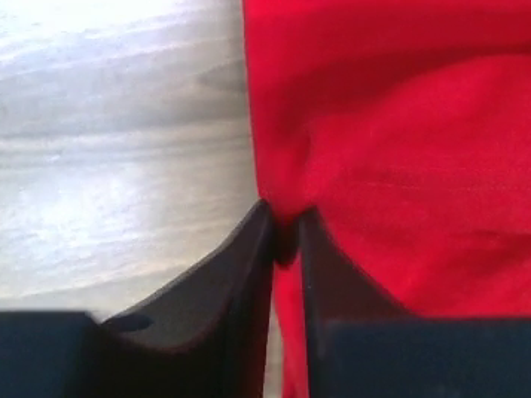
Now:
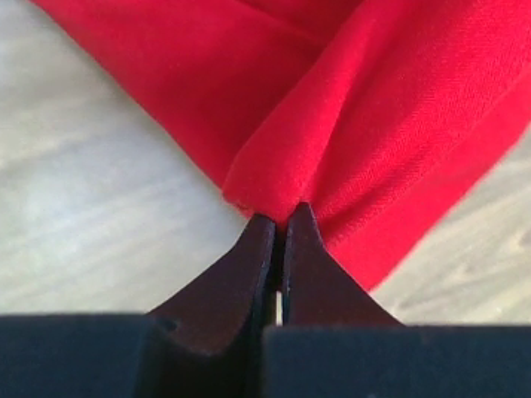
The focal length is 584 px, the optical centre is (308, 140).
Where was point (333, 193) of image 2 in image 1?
moved
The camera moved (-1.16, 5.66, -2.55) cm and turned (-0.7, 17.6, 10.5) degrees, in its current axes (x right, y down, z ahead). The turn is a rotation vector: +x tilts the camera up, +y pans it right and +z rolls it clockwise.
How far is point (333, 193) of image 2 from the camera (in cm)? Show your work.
Match in image 1: it moved, so can't triangulate
Depth ≈ 14.6 cm
